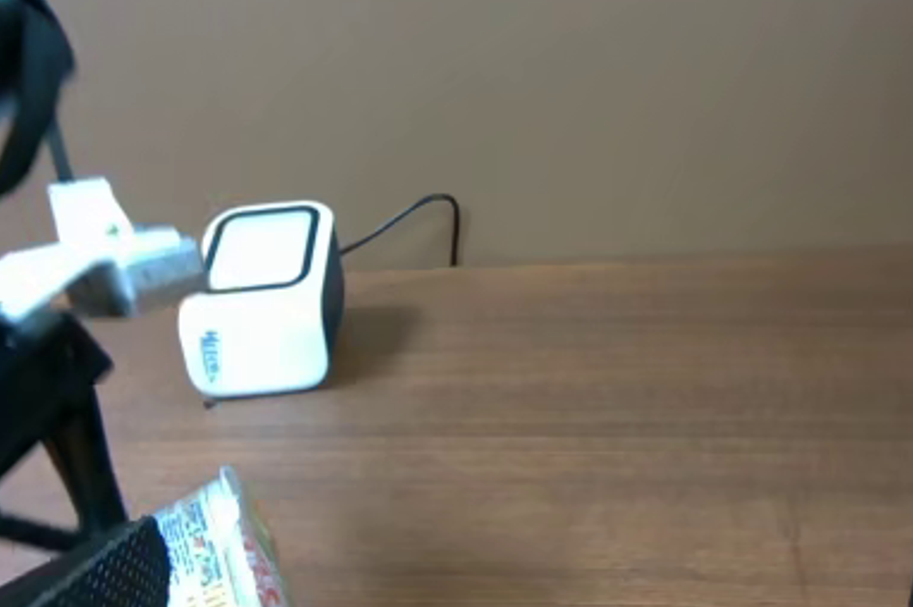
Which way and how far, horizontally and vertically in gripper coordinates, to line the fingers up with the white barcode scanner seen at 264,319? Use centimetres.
Left 17.0 centimetres, then down 14.7 centimetres.
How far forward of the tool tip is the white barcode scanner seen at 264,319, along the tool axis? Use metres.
0.344 metres.
